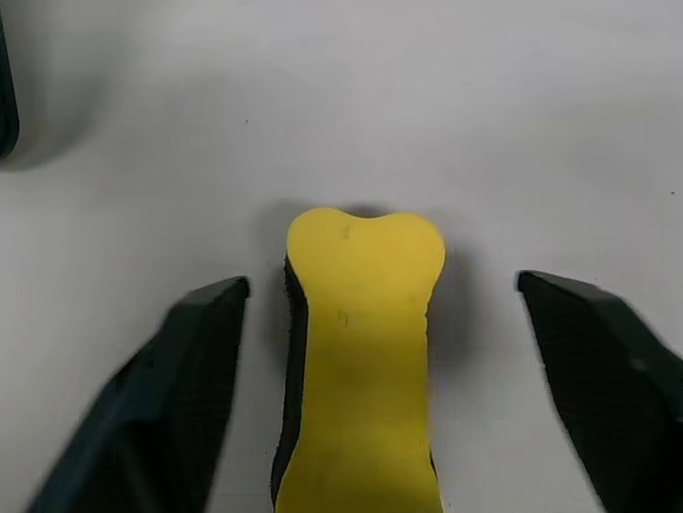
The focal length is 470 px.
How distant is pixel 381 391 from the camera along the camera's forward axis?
92 mm

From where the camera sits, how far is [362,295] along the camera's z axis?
98 millimetres

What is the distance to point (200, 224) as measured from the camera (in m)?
0.116

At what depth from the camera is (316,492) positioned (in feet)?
0.280

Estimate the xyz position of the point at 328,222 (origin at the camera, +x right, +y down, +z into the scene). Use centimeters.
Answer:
(-0.3, -0.8, 10.3)

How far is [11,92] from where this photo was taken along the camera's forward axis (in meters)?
0.101

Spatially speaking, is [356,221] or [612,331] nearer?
[612,331]

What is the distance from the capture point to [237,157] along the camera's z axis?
12.0 cm

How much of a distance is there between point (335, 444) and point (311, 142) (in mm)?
75

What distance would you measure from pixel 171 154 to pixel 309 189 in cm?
3.6

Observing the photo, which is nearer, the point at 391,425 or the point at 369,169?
the point at 391,425

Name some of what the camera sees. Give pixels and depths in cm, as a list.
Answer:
- yellow eraser (360, 356): 9.4 cm

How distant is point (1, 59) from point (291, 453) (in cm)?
10.3

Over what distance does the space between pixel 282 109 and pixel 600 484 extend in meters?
0.107

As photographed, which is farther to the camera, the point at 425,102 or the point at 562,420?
the point at 425,102

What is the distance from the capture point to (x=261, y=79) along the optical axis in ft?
0.400

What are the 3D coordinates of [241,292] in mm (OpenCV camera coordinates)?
(-23, 8, 105)

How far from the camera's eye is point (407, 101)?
12.8 cm
